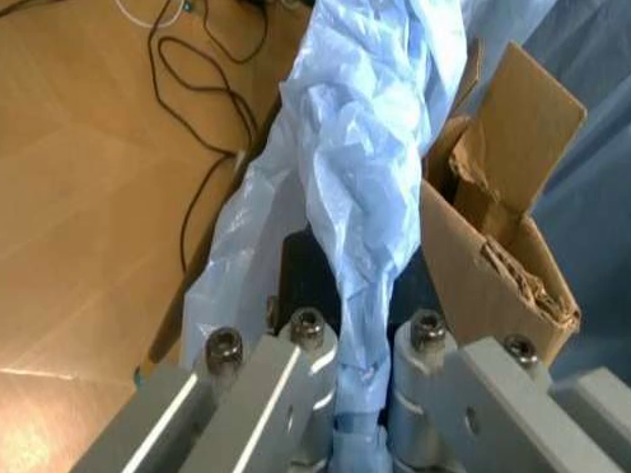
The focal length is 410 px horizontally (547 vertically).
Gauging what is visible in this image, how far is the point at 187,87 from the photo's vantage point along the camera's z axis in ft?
3.42

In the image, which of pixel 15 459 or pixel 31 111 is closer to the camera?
pixel 15 459

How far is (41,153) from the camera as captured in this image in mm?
824

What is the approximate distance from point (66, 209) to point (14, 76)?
252 millimetres

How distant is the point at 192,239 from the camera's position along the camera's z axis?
0.92 metres

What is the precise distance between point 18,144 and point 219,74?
483 mm

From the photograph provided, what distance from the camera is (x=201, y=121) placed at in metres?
1.03

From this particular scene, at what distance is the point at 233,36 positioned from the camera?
1.17 m

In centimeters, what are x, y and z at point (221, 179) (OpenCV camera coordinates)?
(-22.7, -10.3, 100.3)

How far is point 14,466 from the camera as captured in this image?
65.5 centimetres

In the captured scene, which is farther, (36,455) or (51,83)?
(51,83)

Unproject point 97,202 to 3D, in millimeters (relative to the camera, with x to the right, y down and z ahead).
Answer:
(-451, -52, 846)

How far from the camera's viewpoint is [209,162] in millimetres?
1001

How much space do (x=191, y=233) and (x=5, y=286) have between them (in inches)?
13.60

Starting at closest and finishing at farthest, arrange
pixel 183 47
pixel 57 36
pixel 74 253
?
pixel 74 253, pixel 57 36, pixel 183 47

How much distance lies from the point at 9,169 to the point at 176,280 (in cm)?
35.3

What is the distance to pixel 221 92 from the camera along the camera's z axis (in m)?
1.09

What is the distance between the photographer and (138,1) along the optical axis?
1.05 meters

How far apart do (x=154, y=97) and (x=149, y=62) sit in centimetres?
7.8

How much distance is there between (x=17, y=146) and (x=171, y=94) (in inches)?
13.32

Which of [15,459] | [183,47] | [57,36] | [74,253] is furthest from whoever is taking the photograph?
[183,47]

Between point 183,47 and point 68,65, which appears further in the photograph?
point 183,47

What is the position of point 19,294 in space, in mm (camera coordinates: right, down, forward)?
(-531, 78, 732)
